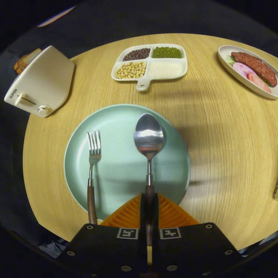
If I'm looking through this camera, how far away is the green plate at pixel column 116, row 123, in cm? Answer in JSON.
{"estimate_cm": 21.9}

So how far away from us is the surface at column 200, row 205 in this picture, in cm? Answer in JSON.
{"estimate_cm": 15.8}

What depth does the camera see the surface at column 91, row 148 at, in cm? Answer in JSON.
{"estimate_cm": 21.9}

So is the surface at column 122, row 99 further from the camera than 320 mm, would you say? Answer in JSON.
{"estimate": false}

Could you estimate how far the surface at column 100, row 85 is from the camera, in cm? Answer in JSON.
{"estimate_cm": 27.3}

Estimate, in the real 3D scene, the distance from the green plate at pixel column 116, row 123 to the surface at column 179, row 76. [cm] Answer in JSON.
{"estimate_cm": 15.7}

